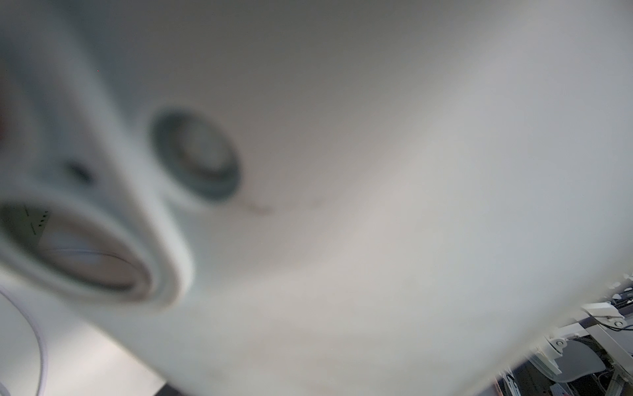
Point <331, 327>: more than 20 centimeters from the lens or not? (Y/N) N
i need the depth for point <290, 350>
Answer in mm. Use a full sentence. The z-distance from the camera to point <290, 350> is 144 millimeters.
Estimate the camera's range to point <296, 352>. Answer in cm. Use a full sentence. From where the picture was taken, point <296, 352> is about 14.4 centimeters away.
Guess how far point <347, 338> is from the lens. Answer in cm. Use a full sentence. From where the picture was taken, point <347, 338> is about 13.4 centimeters away.
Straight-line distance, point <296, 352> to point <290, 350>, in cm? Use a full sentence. In the real scene, point <296, 352> and point <290, 350> are separated by 0.4 centimeters, point to point.
